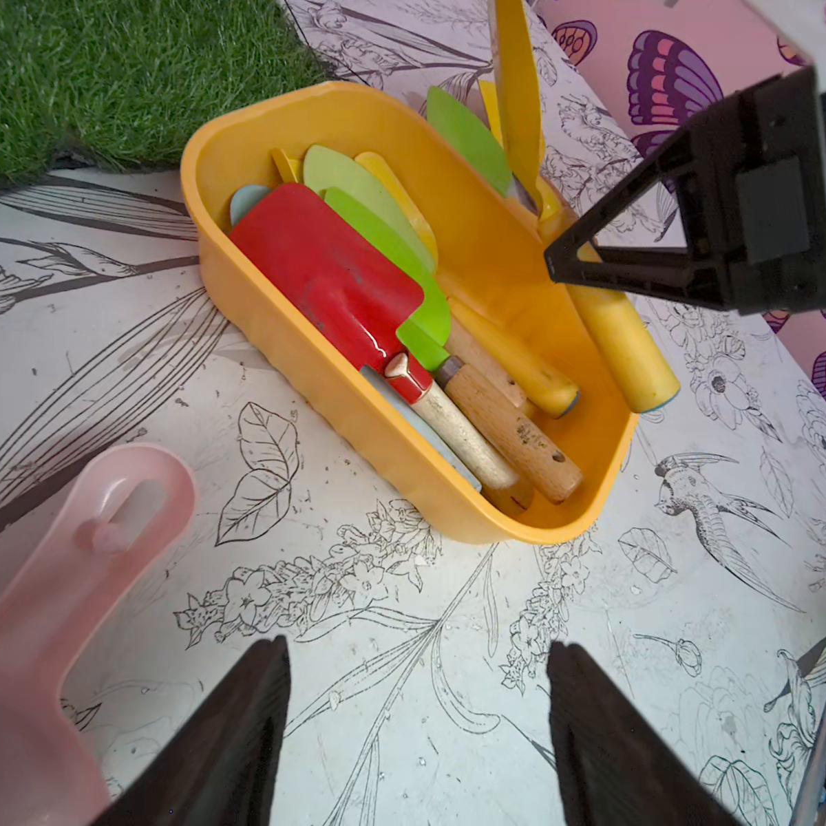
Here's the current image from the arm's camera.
Query: Rotating the picture 90 degrees counterclockwise, which would sit farther right, the yellow blade @ 509,36 or the red shovel @ 335,277?
Result: the red shovel
Query: If this image were shown on a transparent display and viewed from its front, is the red shovel @ 335,277 to the right or left of the yellow blade @ 509,36?
Result: left
Query: To slide the red shovel @ 335,277 until it touches the yellow blade @ 509,36, which way, left or right, must the red shovel @ 335,277 be pushed as seen in the image?
Result: right
Query: Viewed upside down, would the yellow blade @ 509,36 look lower in the photo than the red shovel @ 335,277?
Result: yes
